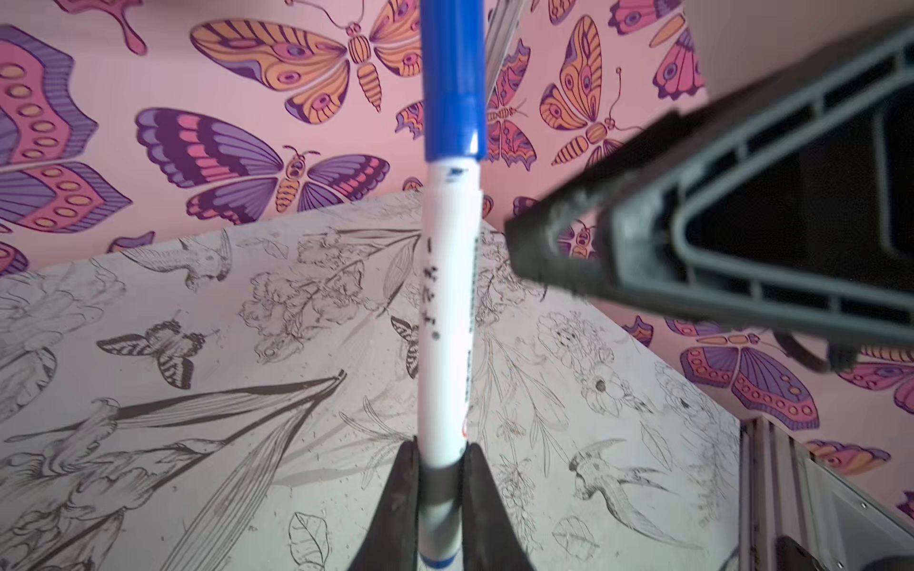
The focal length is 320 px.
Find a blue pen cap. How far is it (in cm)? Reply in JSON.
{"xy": [452, 18], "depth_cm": 6.1}
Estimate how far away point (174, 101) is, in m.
0.354
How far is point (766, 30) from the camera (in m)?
0.098
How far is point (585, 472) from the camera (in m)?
0.372
